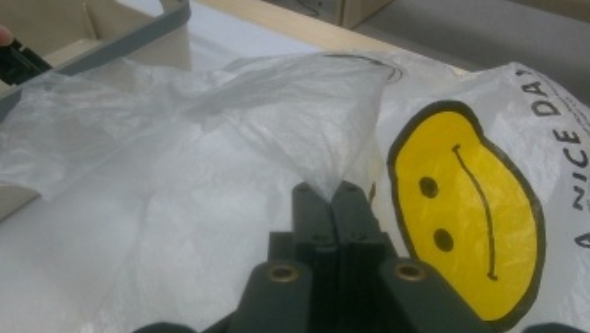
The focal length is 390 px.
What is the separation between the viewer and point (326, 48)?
481mm

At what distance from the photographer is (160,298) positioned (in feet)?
0.784

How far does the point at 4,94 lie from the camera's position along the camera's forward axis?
9.35 inches

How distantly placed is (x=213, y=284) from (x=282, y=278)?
19.2 cm

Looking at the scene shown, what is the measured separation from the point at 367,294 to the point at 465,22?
2261mm

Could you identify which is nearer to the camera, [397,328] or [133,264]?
[397,328]

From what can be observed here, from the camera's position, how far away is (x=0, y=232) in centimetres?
27.0

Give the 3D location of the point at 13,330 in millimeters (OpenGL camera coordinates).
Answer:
(-169, -99, -223)

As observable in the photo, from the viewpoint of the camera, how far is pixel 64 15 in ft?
1.407

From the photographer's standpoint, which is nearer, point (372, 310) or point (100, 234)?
point (372, 310)

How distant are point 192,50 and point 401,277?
0.433 m

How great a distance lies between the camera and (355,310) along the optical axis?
79mm

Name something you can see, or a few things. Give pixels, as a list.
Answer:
- clear plastic bag (181, 149)

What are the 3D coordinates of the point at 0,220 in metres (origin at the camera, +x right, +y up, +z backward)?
(-0.216, -0.040, -0.277)

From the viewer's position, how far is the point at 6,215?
27.7cm

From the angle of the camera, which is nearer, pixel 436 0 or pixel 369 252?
pixel 369 252

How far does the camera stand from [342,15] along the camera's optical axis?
1796 mm

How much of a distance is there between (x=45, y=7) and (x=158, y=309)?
361 millimetres
